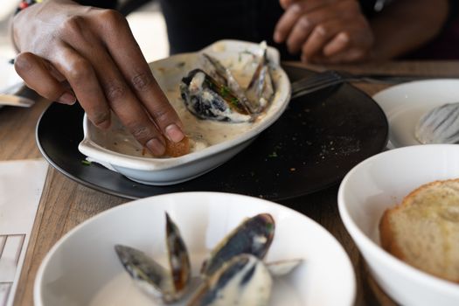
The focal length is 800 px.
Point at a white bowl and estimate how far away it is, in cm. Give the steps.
Position in the image: (196, 159)
Edges: (107, 166), (280, 68)
Apparent size = √((280 - 107)² + (166 - 68)²) = 199 px
Real size ≈ 14.7 cm
Depth = focal length × real size / apparent size = 800 × 14.7 / 199 = 59.1 cm
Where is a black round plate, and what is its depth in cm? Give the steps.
Position in the image: (260, 164)
Edges: (50, 162), (385, 138)
Apparent size = √((385 - 50)² + (162 - 138)²) = 336 px
Real size ≈ 26.6 cm
Depth = focal length × real size / apparent size = 800 × 26.6 / 336 = 63.3 cm
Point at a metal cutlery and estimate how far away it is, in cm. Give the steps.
Position in the image: (345, 77)
Edges: (291, 84), (447, 77)
Apparent size = √((447 - 291)² + (84 - 77)²) = 156 px
Real size ≈ 14.2 cm
Depth = focal length × real size / apparent size = 800 × 14.2 / 156 = 72.8 cm
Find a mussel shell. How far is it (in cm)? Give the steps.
Position in the image: (177, 256)
Edges: (166, 212), (184, 290)
Apparent size = √((184 - 166)² + (290 - 212)²) = 80 px
Real size ≈ 4.7 cm
Depth = focal length × real size / apparent size = 800 × 4.7 / 80 = 47.0 cm
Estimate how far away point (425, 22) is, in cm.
96.2
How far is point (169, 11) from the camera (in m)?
0.98
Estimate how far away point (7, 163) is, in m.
0.67
